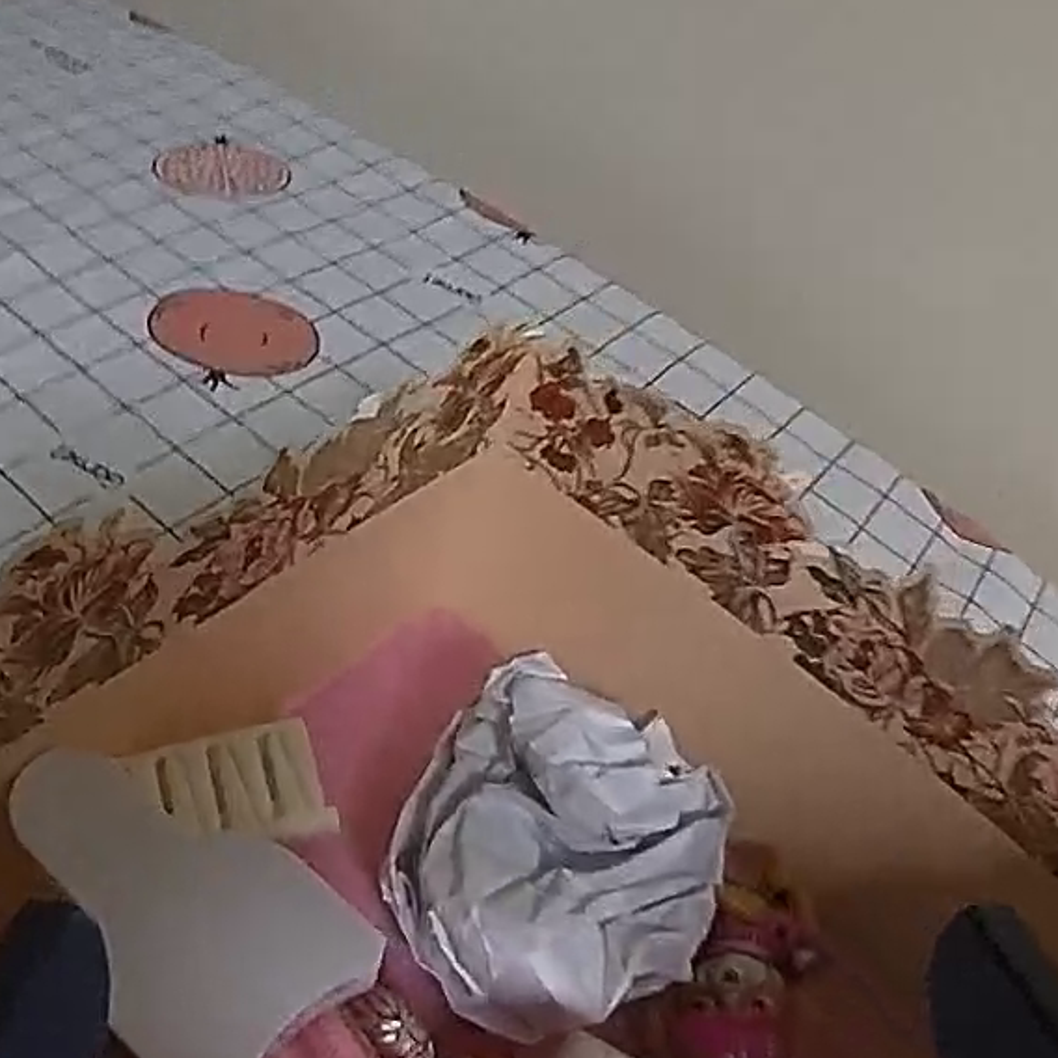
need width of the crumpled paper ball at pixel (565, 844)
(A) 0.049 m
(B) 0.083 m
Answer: B
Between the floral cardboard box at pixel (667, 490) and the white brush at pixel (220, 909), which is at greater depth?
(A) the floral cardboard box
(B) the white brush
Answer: A
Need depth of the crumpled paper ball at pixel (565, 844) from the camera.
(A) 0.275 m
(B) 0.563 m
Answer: A
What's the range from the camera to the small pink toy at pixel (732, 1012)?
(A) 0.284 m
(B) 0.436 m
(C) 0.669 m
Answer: A
